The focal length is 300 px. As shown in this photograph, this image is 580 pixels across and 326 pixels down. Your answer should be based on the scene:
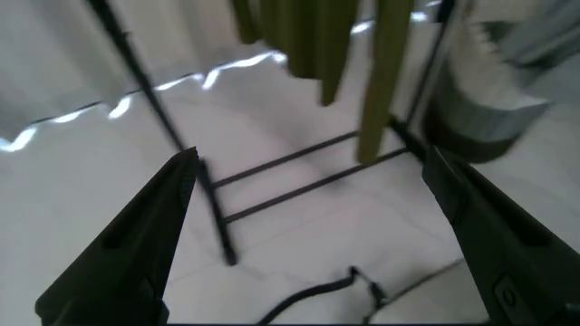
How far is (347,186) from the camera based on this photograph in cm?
96.3

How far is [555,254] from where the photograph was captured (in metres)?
0.14

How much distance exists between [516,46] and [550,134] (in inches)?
27.64

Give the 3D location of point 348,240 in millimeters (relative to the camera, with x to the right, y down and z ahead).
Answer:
(174, 220, 858)

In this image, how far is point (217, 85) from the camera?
1.28 m

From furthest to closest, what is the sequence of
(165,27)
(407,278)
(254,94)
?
(254,94) → (165,27) → (407,278)

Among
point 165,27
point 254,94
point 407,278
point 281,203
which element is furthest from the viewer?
point 254,94

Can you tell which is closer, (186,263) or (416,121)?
(186,263)

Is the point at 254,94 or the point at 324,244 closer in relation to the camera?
the point at 324,244

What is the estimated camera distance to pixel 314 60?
25.26 inches

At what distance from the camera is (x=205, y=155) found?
106.1 cm

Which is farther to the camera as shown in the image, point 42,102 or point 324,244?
point 42,102

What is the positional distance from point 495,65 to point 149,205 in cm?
74.6

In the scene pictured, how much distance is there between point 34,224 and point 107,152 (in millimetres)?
313

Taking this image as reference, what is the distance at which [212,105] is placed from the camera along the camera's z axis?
1.21 meters

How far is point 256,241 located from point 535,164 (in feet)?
3.12

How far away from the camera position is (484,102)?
0.72m

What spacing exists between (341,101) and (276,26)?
24.11 inches

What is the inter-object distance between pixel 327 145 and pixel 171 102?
26.58 inches

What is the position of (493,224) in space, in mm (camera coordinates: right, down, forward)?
(115, 33, 164)

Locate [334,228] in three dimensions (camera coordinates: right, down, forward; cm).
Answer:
(13.8, 19.1, 88.3)

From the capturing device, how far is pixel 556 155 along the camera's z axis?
99.3cm

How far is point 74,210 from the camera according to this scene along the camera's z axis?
3.115 feet
